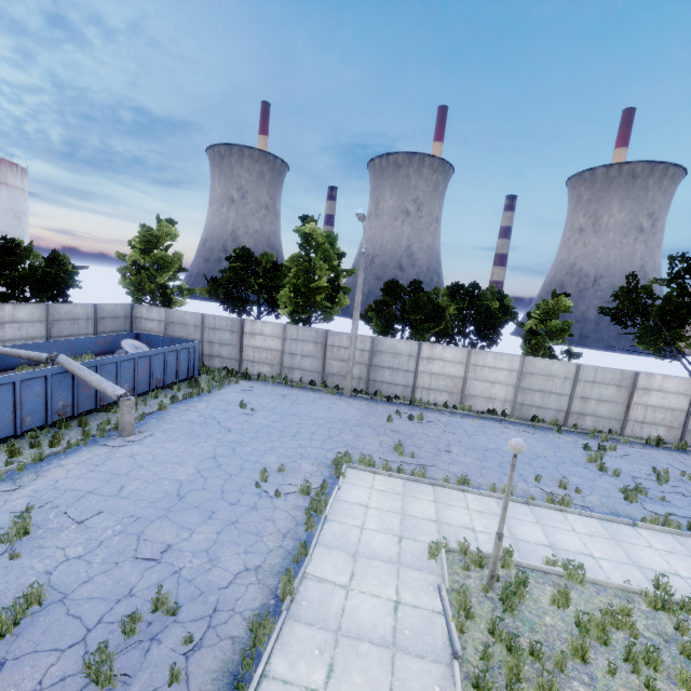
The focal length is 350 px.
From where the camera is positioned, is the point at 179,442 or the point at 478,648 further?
the point at 179,442

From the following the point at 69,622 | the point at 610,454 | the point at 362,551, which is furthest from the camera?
the point at 610,454

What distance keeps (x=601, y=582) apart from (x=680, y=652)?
1.59 metres

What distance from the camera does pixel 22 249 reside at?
20.1m

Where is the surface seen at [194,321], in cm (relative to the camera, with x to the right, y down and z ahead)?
(-1026, -166, 2355)

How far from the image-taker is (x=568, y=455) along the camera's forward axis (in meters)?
15.7

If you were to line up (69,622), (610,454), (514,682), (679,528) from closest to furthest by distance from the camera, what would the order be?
(514,682)
(69,622)
(679,528)
(610,454)

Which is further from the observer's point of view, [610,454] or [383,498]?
[610,454]

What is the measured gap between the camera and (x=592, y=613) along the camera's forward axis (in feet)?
22.2

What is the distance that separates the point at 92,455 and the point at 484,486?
1314cm

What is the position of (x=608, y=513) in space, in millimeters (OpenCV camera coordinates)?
(8543, 5455, 11227)

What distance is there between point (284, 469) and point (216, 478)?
2.10m

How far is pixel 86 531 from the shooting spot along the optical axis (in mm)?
7938

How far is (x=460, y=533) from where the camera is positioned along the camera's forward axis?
9359 millimetres

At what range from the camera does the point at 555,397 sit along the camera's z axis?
19.8 m

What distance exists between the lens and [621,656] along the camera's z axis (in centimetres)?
639

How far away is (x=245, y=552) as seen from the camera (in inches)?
310

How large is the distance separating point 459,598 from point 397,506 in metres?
3.36

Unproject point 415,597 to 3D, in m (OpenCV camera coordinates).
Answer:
(1.45, 5.23, 7.17)

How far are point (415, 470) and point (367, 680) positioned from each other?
688 centimetres

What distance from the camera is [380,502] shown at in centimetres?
1038

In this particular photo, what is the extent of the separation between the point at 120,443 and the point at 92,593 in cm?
661

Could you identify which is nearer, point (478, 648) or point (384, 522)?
point (478, 648)
